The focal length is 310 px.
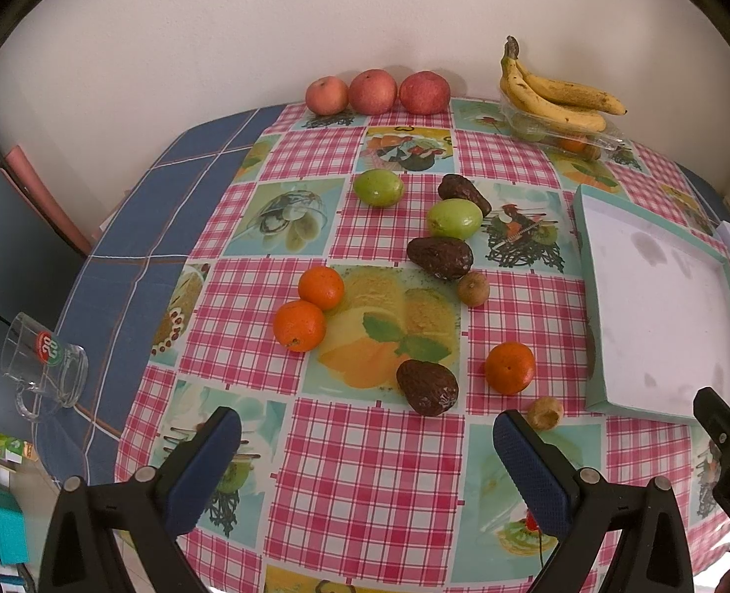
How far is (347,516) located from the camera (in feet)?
0.52

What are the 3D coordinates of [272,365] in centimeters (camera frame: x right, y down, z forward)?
(-7.3, 5.4, 22.9)

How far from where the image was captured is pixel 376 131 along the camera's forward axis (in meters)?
0.38

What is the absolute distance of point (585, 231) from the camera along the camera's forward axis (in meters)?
0.22

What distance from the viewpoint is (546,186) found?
29.1cm

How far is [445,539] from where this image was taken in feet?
0.47

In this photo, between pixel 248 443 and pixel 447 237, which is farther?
pixel 447 237

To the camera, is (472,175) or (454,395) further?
(472,175)

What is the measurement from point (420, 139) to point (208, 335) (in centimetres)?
33.9

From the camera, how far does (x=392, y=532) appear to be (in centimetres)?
15.1

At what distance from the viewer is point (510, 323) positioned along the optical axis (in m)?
0.22

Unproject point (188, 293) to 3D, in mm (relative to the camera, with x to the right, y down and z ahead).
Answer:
(-183, -6, 279)

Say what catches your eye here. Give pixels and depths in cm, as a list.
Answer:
- worktop (374, 467): 17.9 cm

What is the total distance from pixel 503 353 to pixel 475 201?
0.503 ft

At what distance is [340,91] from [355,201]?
9.50 inches

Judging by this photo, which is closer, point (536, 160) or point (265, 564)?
point (265, 564)

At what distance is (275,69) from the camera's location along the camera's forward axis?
0.44m

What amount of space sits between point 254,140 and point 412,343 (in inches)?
16.58
